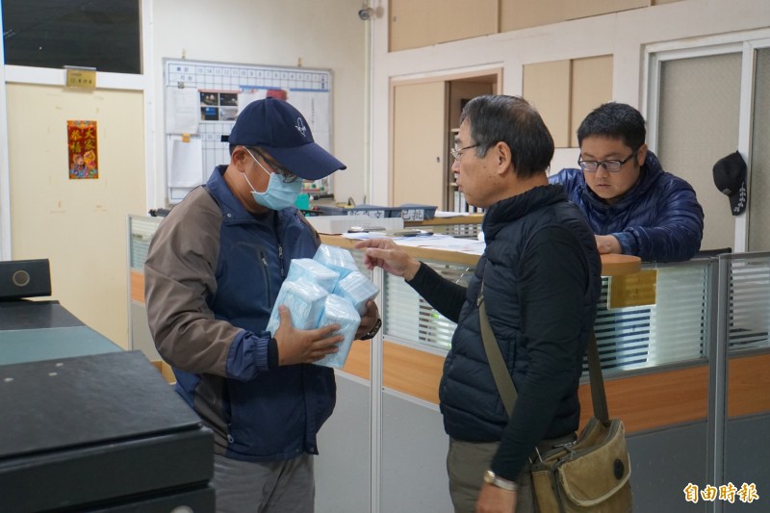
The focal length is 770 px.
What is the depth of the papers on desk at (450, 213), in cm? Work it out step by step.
Opposite edges: (434, 213), (469, 214)
Actual size ≈ 18.8 cm
Size in the image = √((469 − 434)² + (214 − 213)²) = 35 px
Distance = focal length × actual size / size in the image = 770 × 18.8 / 35 = 413.6 cm
